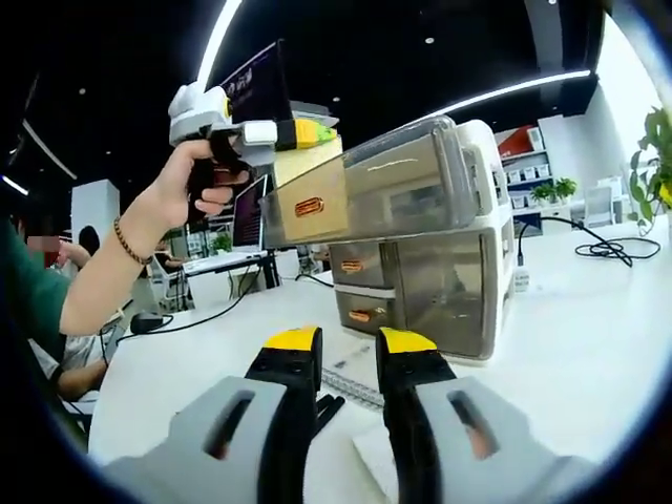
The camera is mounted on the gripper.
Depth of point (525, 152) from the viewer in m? About 3.308 meters from the camera.
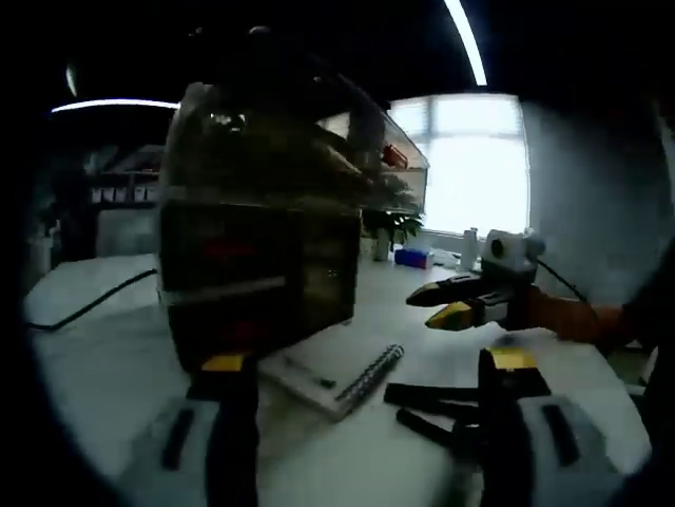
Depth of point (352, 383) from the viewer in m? About 0.153 meters from the camera.
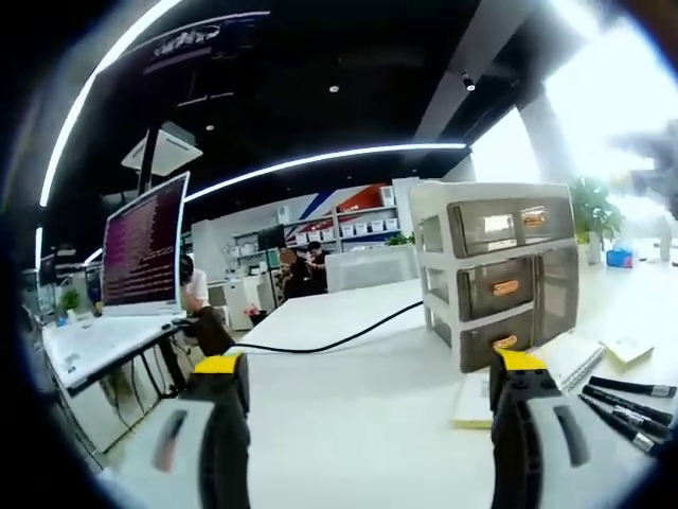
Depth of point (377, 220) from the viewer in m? About 5.210 meters from the camera.
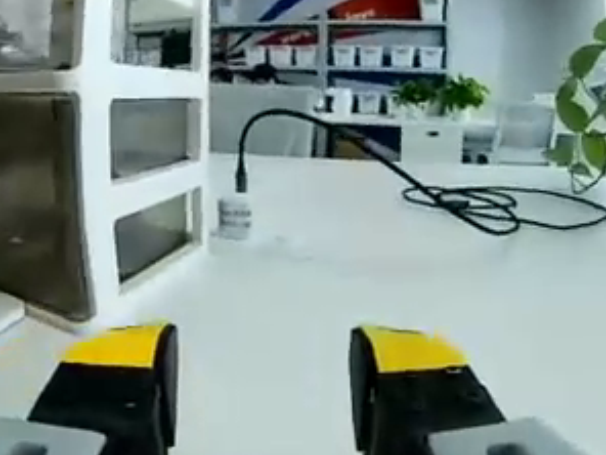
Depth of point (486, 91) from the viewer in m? About 3.064 meters from the camera.
